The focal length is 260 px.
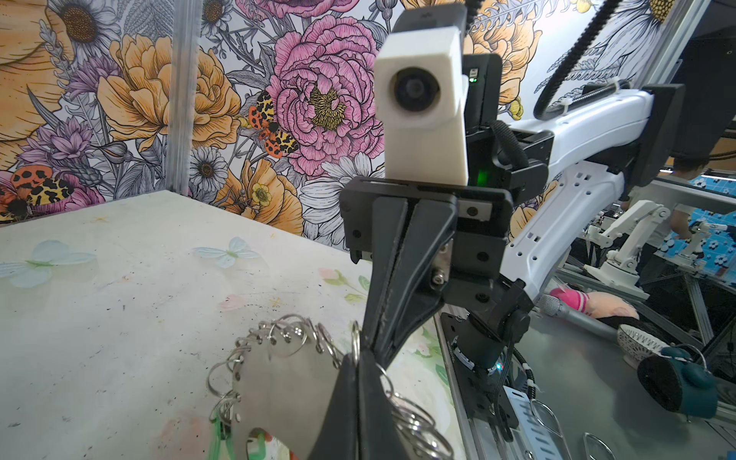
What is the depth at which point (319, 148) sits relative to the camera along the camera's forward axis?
0.68 meters

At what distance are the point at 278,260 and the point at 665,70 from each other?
887 mm

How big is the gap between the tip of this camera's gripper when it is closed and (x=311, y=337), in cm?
2.9

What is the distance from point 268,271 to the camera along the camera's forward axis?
48.7 centimetres

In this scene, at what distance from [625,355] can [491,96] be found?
723 millimetres

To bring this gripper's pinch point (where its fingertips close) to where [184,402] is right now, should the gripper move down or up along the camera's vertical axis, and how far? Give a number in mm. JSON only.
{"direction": "down", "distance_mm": 117}

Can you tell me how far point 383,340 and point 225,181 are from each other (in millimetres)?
755

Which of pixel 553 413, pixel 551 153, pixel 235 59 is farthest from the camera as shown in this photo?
pixel 235 59

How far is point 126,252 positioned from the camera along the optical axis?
422 millimetres

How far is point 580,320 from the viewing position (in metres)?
0.64

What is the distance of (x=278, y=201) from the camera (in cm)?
73.1

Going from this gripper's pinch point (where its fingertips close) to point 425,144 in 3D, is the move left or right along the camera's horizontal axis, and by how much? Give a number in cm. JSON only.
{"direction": "right", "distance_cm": 3.7}

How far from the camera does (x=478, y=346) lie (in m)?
0.39

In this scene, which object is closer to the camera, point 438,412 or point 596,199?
point 438,412

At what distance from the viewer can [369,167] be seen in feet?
2.23

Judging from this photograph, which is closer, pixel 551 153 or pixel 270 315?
pixel 551 153

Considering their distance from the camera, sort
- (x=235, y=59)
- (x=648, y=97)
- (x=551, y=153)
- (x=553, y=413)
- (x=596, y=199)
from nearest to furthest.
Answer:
(x=551, y=153)
(x=648, y=97)
(x=596, y=199)
(x=553, y=413)
(x=235, y=59)

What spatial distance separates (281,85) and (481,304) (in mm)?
665

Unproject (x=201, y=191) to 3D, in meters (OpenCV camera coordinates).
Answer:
(-0.453, -0.080, 0.747)

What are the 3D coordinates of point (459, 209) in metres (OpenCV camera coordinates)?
(0.059, -0.007, 0.152)

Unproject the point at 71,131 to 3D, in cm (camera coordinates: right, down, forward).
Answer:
(-52.7, -15.3, 47.3)

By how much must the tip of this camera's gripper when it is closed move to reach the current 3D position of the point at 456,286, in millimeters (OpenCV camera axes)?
(61, -13, 64)

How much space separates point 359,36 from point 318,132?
22.4 centimetres

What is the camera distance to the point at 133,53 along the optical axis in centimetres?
53.8

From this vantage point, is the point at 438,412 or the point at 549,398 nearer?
the point at 438,412

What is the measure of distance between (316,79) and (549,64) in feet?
1.74

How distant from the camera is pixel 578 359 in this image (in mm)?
521
